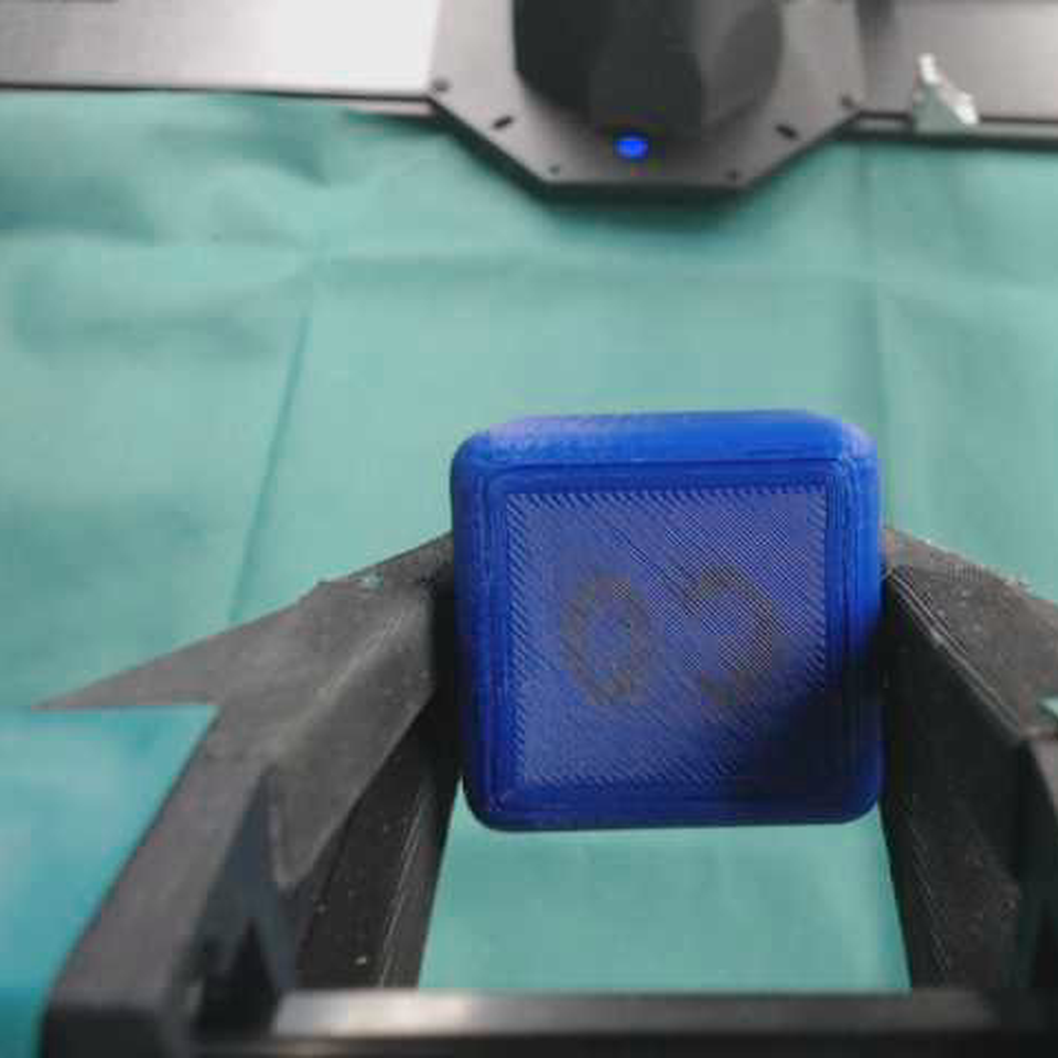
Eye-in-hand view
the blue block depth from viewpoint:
142 millimetres
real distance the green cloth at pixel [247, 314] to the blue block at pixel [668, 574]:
484 millimetres
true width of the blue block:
43 millimetres
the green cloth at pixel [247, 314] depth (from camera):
586 millimetres
